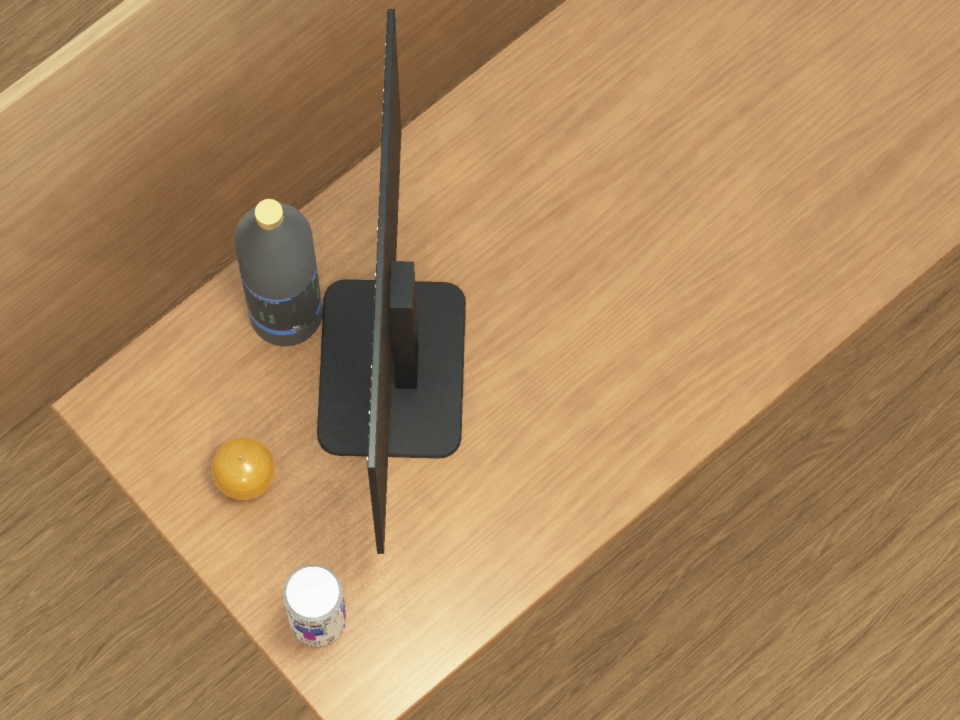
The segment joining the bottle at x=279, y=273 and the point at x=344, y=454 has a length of 0.27 m.
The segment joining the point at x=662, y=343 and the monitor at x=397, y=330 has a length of 0.38 m.
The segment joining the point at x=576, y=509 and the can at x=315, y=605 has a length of 0.35 m.
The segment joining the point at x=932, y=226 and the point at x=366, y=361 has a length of 0.71 m.
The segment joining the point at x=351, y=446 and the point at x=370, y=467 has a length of 0.45 m.
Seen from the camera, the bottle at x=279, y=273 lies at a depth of 3.19 m.
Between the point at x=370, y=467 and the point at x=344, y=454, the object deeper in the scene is the point at x=344, y=454.
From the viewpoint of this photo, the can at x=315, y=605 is 3.18 m away.
